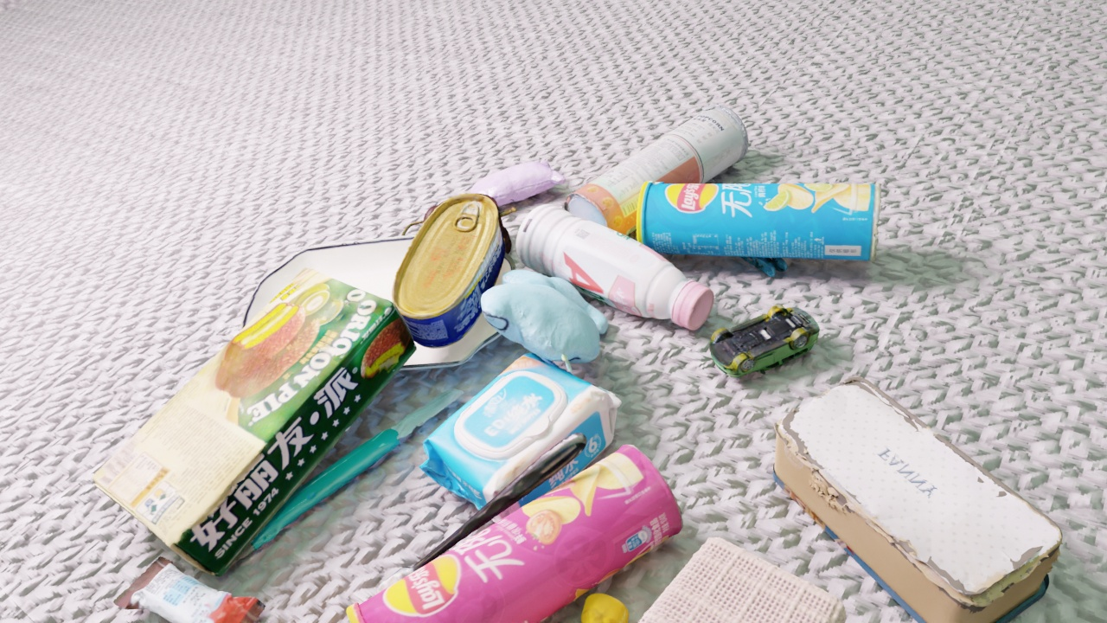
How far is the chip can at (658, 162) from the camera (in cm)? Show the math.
Edges: (580, 217), (739, 117)
Physical size across the view ≈ 19.9 cm
Size in pixels = √((739 − 580)² + (217 − 117)²) = 188 px
Focal length ≈ 790 px
Distance from the camera = focal length × physical size ÷ size in pixels = 790 × 19.9 ÷ 188 = 83.6 cm
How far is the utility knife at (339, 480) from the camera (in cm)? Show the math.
Edges: (245, 553), (463, 392)
Physical size across the view ≈ 21.7 cm
Size in pixels = √((463 − 245)² + (553 − 392)²) = 271 px
Distance from the camera = focal length × physical size ÷ size in pixels = 790 × 21.7 ÷ 271 = 63.3 cm
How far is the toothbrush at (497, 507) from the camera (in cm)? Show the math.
Edges: (412, 571), (585, 436)
Physical size across the view ≈ 14.6 cm
Size in pixels = √((585 − 412)² + (571 − 436)²) = 219 px
Distance from the camera = focal length × physical size ÷ size in pixels = 790 × 14.6 ÷ 219 = 52.7 cm
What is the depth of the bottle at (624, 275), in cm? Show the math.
Edges: (518, 224), (710, 311)
Physical size across the view ≈ 19.6 cm
Size in pixels = √((710 − 518)² + (311 − 224)²) = 211 px
Distance from the camera = focal length × physical size ÷ size in pixels = 790 × 19.6 ÷ 211 = 73.4 cm
